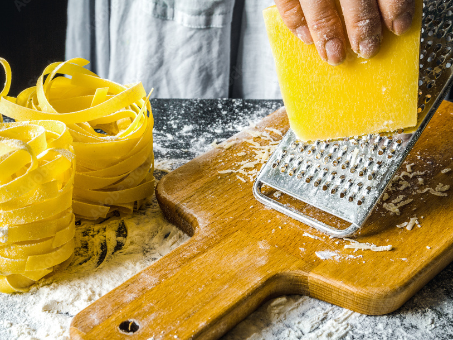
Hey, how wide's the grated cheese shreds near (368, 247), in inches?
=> 0.1 in
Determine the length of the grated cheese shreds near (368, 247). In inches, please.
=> Looks like 0.9 in.
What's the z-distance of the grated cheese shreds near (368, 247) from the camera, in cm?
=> Somewhere near 34.9 cm.
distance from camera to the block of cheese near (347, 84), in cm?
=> Somewhere near 33.6 cm.
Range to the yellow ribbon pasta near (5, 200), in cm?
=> Its depth is about 32.6 cm.
